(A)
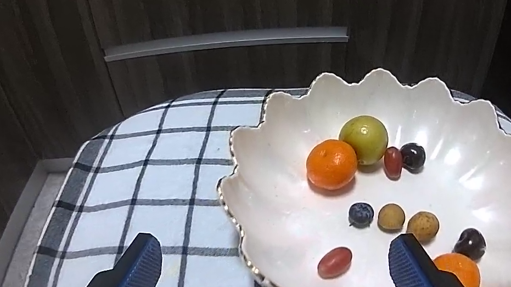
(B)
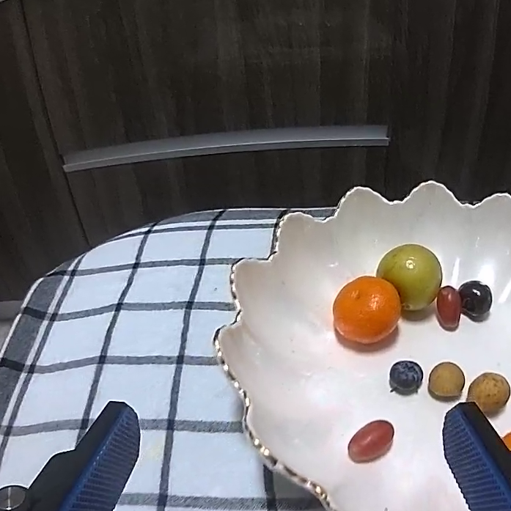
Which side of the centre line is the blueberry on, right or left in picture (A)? Right.
